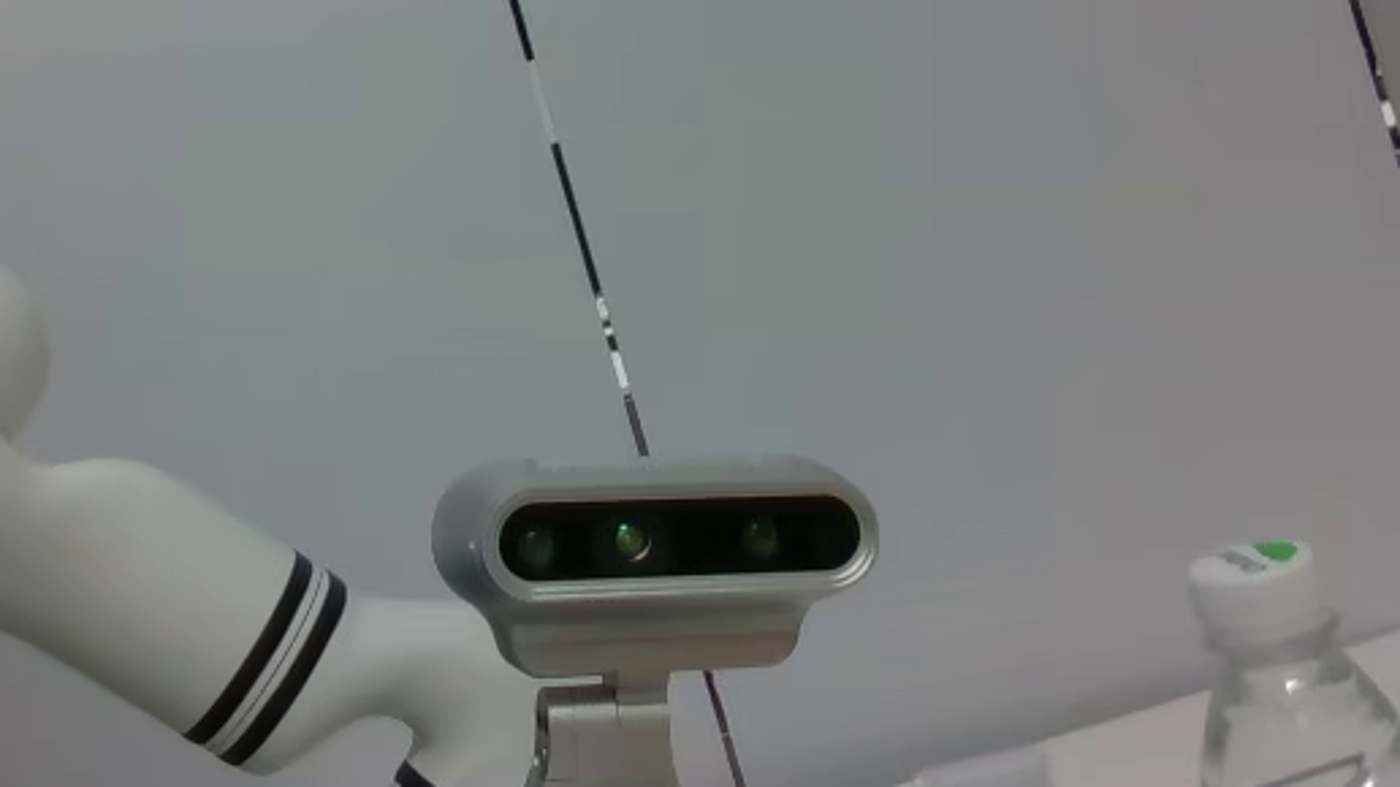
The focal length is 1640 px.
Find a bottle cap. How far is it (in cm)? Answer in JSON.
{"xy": [1252, 590], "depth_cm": 40.8}
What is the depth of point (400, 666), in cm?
49.8
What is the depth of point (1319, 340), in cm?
84.1
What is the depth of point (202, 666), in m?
0.471
